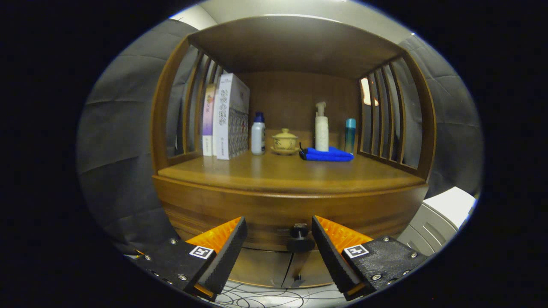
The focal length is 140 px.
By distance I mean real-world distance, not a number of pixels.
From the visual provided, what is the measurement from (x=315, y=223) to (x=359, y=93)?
0.572m

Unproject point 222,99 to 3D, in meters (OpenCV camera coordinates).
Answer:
(-0.130, -0.163, 0.287)

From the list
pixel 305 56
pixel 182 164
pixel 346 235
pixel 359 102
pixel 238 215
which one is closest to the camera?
pixel 346 235

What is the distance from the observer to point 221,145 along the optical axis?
12.34 inches

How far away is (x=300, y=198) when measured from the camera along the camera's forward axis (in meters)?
0.165

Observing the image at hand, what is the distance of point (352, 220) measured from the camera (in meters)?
0.169

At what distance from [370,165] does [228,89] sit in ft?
1.363

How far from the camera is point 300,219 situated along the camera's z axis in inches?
6.69

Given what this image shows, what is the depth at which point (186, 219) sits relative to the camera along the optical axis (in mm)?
187

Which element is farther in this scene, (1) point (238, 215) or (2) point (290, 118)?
(2) point (290, 118)

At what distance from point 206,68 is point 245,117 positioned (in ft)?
0.752

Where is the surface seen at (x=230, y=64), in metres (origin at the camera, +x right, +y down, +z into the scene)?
(-0.167, -0.391, 0.369)

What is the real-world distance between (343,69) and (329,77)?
0.281ft

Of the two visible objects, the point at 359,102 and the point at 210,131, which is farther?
the point at 359,102

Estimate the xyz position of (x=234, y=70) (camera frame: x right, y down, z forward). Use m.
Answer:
(-0.168, -0.403, 0.424)

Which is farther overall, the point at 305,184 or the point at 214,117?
the point at 214,117

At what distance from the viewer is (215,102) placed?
1.054 feet

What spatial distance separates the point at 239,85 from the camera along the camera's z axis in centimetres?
32.8

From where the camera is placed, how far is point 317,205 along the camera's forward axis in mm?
166

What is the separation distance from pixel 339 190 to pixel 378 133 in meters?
0.338

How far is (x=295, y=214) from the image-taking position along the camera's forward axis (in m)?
0.169

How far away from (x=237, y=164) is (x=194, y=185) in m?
0.119

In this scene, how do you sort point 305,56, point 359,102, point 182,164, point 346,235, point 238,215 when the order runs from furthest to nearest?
1. point 359,102
2. point 305,56
3. point 182,164
4. point 238,215
5. point 346,235
